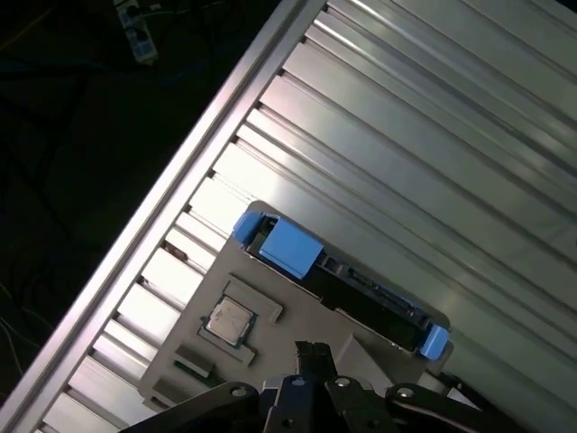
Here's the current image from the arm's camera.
I want to know how far the surface at (16, 177) is from the camera. (Unit: centimetres) 110.7
How far does the camera sit from the grey fixture tray near (302, 311), in centimetres? 32.5
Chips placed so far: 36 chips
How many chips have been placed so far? 36 chips have been placed so far.
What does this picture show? It shows a view over a black gripper of a grey tray holding a processor-like chip and a black and blue part on a ribbed metal table.
Assess if the surface at (193, 111) is at a larger distance from the camera than the processor chip near (230, 319). (Y/N) Y
quick check: the surface at (349, 49) or the surface at (34, 340) closer to cam? surface at (349, 49)
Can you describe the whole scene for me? A grey tray with shaped recesses sits on a ribbed, silvery metal surface, holding a square metallic chip and a long black part with blue pieces on it. Black gripper parts reach in from the bottom edge. Beyond the metal surface, the upper left is very dark, with a few faint objects.
